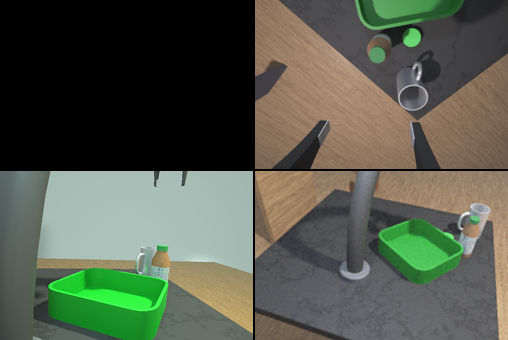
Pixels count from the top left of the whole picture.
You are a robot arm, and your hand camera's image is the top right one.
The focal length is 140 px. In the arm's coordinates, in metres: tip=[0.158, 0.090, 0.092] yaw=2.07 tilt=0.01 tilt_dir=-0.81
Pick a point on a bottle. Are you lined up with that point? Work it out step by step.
Bottle: at (378, 50)
Where the gripper would land: (382, 60)
Error right in the picture ≈ -0.006 m
Error up in the picture ≈ 0.026 m
Picture right, in the arm's axes = (cos(yaw), sin(yaw)) = (cos(2.07), sin(2.07)) = (-0.479, 0.878)
Picture up, in the arm's axes = (-sin(yaw), cos(yaw)) = (-0.878, -0.479)
Move = error right × picture right + error up × picture up = -0.006 × (-0.479, 0.878) + 0.026 × (-0.878, -0.479) = (-0.020, -0.018) m
New position = tip + move = (0.158, 0.090) + (-0.020, -0.018) = (0.138, 0.072) m
Distance to move = √((-0.020)² + (-0.018)²) = 0.027 m
Lined up (within 0.02 m)? 0.027 ≥ 0.02, so no
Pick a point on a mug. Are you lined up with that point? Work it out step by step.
Mug: at (413, 93)
Where the gripper would land: (382, 60)
Error right in the picture ≈ 0.080 m
Error up in the picture ≈ -0.116 m
Picture right, in the arm's axes = (cos(yaw), sin(yaw)) = (cos(2.07), sin(2.07)) = (-0.479, 0.878)
Picture up, in the arm's axes = (-sin(yaw), cos(yaw)) = (-0.878, -0.479)
Move = error right × picture right + error up × picture up = 0.080 × (-0.479, 0.878) + (-0.116) × (-0.878, -0.479) = (0.064, 0.126) m
New position = tip + move = (0.158, 0.090) + (0.064, 0.126) = (0.222, 0.216) m
Distance to move = √(0.064² + 0.126²) = 0.141 m
Lined up (within 0.02 m)? 0.141 ≥ 0.02, so no
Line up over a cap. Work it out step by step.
Cap: at (411, 37)
Where the gripper would land: (382, 60)
Error right in the picture ≈ 0.068 m
Error up in the picture ≈ 0.036 m
Picture right, in the arm's axes = (cos(yaw), sin(yaw)) = (cos(2.07), sin(2.07)) = (-0.479, 0.878)
Picture up, in the arm's axes = (-sin(yaw), cos(yaw)) = (-0.878, -0.479)
Move = error right × picture right + error up × picture up = 0.068 × (-0.479, 0.878) + 0.036 × (-0.878, -0.479) = (-0.064, 0.042) m
New position = tip + move = (0.158, 0.090) + (-0.064, 0.042) = (0.094, 0.132) m
Distance to move = √((-0.064)² + 0.042²) = 0.077 m
Lined up to begin with (within 0.02 m)? 0.077 ≥ 0.02, so no
